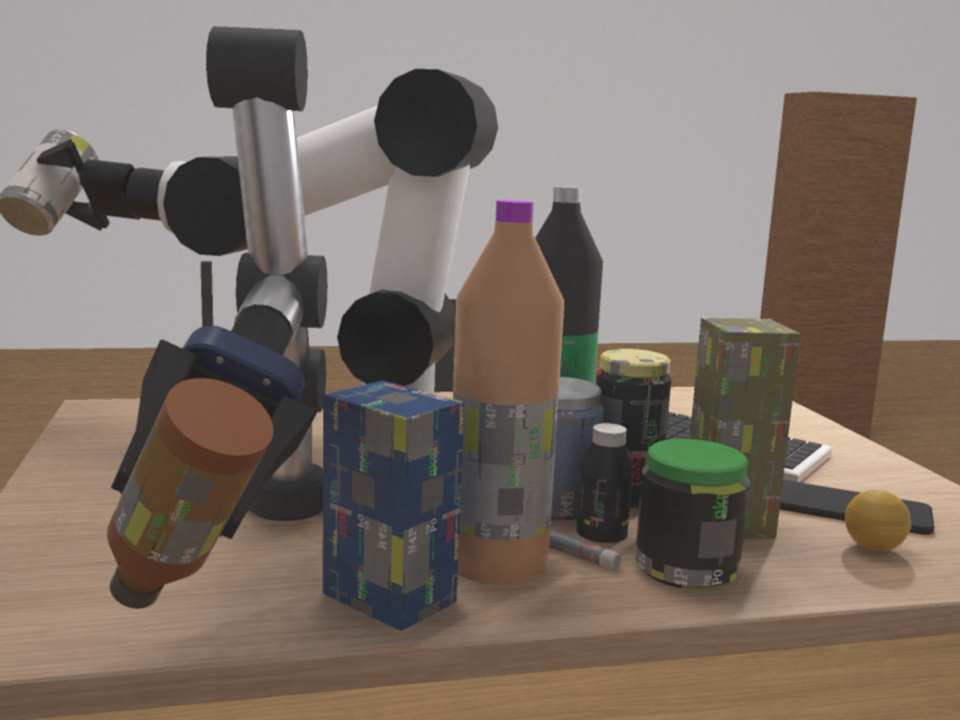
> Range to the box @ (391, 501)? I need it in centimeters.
Approximately 69.0 centimetres.
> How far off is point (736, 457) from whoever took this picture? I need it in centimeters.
Approximately 79.9 centimetres.
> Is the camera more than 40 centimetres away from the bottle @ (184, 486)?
Yep.
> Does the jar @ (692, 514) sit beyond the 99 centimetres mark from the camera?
Nope.
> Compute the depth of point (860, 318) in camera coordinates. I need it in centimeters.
Approximately 384.4 centimetres.
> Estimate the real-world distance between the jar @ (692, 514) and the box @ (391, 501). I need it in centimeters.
Approximately 25.1 centimetres.
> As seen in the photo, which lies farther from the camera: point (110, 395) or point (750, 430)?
Point (110, 395).
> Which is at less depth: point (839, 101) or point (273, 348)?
Point (273, 348).
